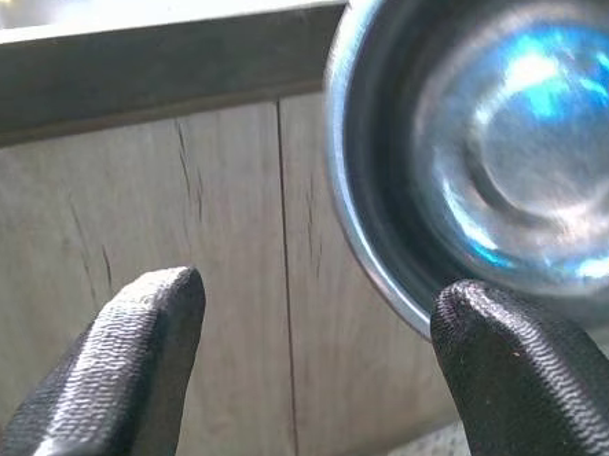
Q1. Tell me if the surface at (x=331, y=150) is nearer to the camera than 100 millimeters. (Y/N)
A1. N

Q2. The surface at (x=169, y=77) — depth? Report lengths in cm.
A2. 53.1 centimeters or so.

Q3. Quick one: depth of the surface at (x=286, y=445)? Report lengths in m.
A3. About 0.915 meters from the camera.

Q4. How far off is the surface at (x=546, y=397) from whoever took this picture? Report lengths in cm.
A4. Depth: 6.7 centimeters.

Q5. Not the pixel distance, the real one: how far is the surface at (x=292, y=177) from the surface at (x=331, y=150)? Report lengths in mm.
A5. I get 496 millimeters.

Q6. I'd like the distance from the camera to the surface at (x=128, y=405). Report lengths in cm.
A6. 6.0 centimeters from the camera.

